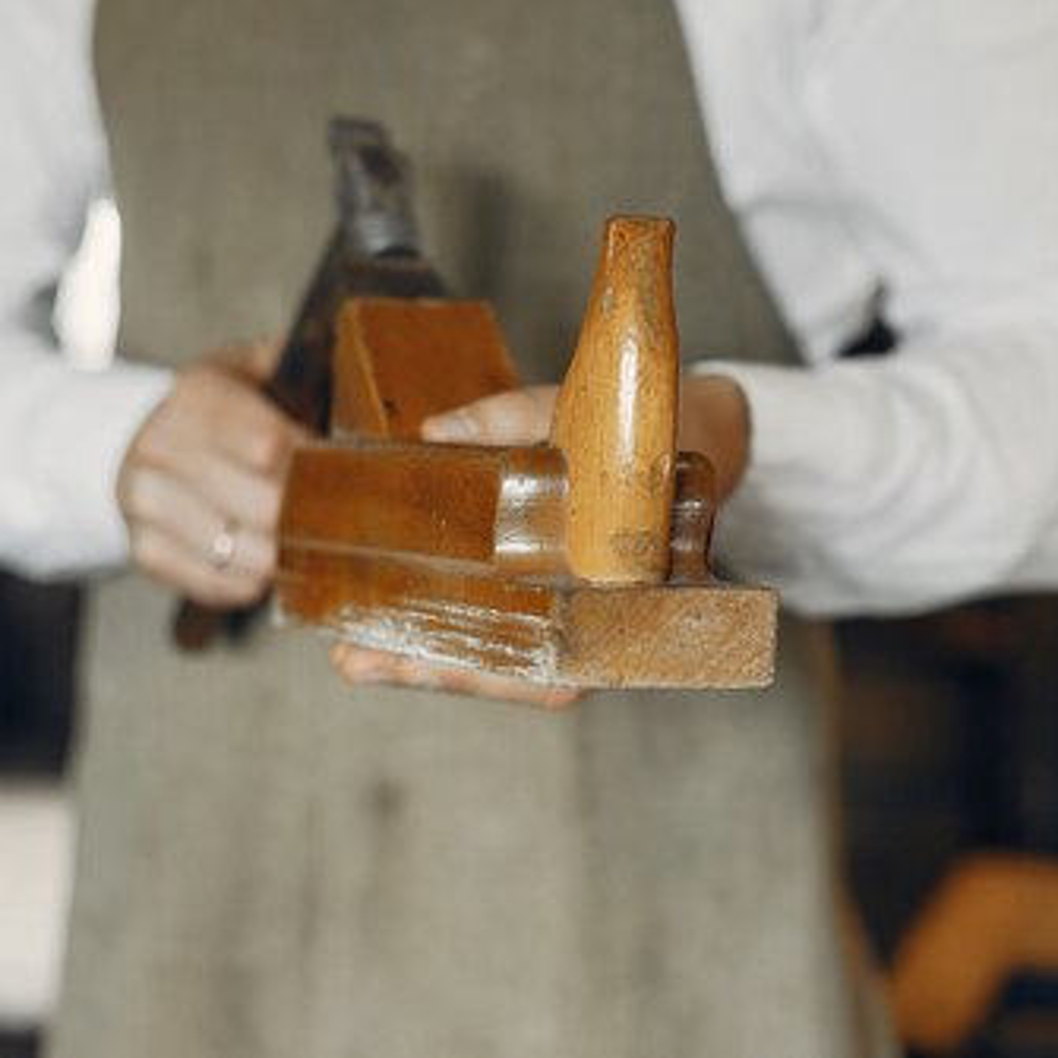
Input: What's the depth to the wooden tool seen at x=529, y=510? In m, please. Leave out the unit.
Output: 1.1
